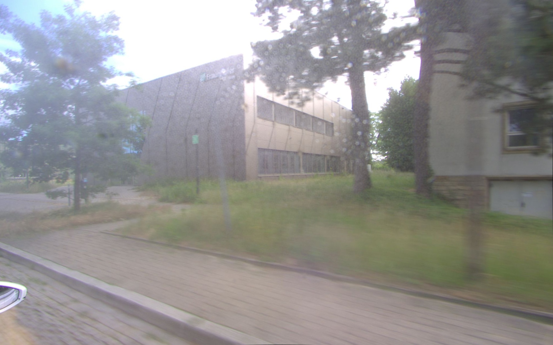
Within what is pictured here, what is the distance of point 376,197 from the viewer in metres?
10.1

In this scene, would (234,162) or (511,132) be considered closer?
(511,132)

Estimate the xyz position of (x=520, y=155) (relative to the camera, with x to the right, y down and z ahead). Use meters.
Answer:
(11.02, -0.96, 12.80)

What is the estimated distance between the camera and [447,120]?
1427 cm

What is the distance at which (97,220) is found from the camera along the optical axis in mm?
8308

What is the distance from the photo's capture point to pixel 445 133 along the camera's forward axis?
47.0ft

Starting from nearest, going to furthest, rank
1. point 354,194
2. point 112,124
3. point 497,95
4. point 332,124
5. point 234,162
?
point 497,95 < point 112,124 < point 354,194 < point 234,162 < point 332,124

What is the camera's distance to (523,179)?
13.1 m

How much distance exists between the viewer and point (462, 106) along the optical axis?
1391 centimetres

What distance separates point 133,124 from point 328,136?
1081 inches

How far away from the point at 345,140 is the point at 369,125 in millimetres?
29534

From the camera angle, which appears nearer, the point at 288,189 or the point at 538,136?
the point at 538,136

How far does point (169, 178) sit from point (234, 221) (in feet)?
60.4

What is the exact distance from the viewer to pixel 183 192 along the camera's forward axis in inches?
550

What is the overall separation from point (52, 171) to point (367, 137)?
1114 centimetres

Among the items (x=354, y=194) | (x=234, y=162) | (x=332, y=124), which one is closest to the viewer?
(x=354, y=194)

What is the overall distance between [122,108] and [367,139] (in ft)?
30.8

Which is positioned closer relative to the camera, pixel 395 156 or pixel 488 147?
pixel 488 147

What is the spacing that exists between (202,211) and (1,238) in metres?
4.73

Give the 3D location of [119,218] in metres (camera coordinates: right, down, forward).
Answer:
(-4.95, 1.22, 8.87)

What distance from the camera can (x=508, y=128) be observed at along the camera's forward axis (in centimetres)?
1310

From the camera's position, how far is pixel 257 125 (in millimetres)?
22572

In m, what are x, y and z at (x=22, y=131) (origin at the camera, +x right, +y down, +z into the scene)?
(-7.75, -1.36, 8.62)
